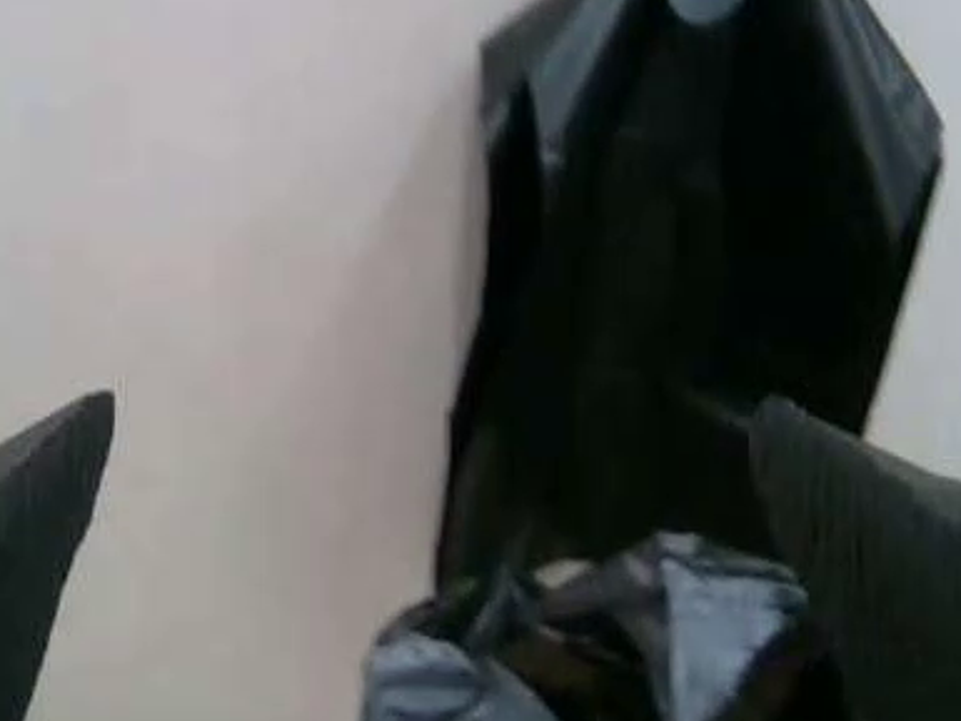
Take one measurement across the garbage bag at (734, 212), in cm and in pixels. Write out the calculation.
Real size ≈ 25.5 cm
Edge pixels: (490, 190), (920, 229)
Apparent size = √((920 − 490)² + (229 − 190)²) = 432 px
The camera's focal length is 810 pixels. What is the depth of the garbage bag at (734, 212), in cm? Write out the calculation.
Depth = focal length × real size ÷ apparent size = 810 × 25.5 ÷ 432 = 47.8 cm
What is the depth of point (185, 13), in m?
0.486
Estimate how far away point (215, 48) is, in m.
0.492
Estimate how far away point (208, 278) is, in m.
0.535
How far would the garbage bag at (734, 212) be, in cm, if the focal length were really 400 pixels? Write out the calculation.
Depth = focal length × real size ÷ apparent size = 400 × 25.5 ÷ 432 = 23.6 cm
